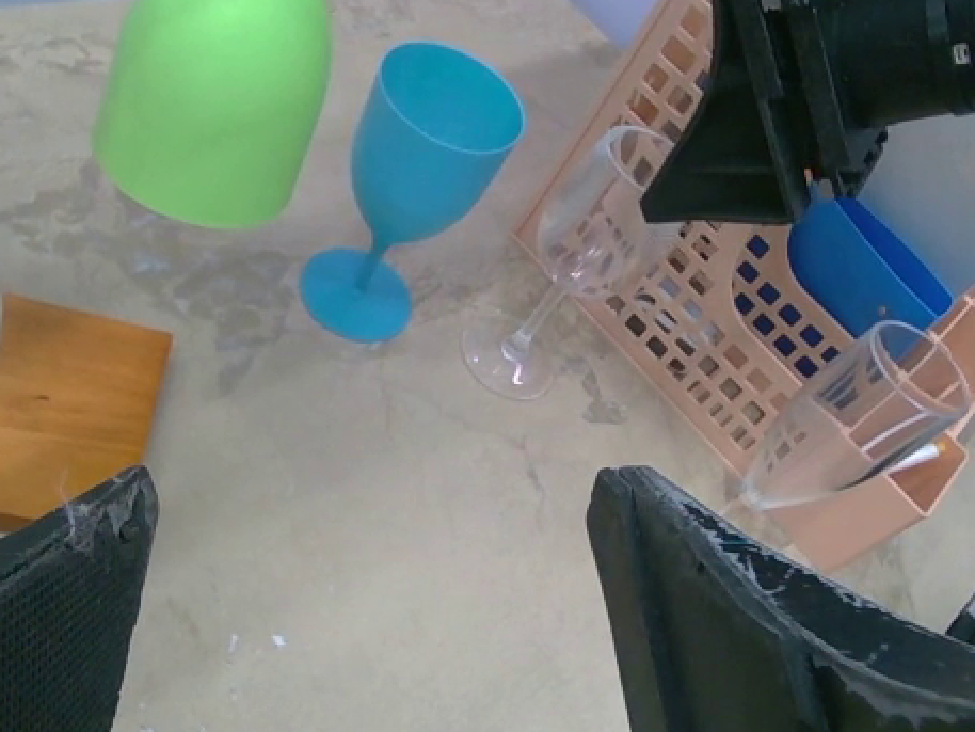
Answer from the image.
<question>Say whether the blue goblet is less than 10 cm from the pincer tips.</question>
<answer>No</answer>
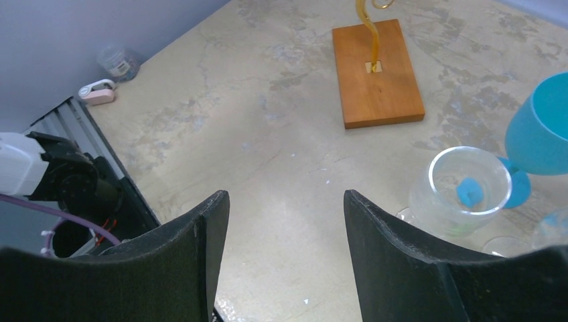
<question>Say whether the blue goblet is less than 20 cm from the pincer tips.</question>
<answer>No</answer>
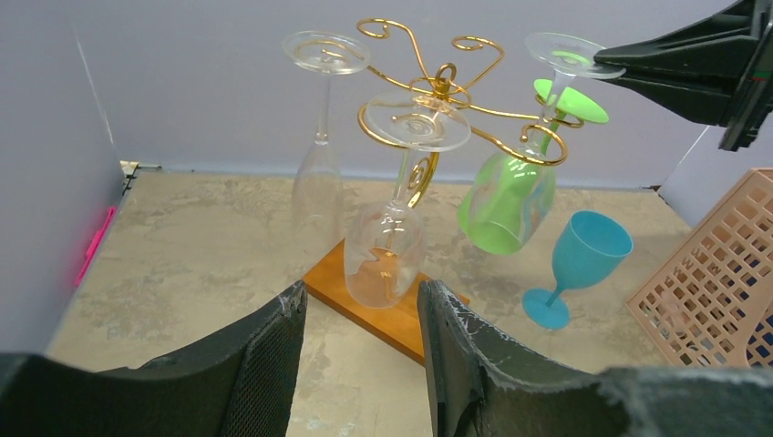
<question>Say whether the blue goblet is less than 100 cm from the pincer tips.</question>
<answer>Yes</answer>
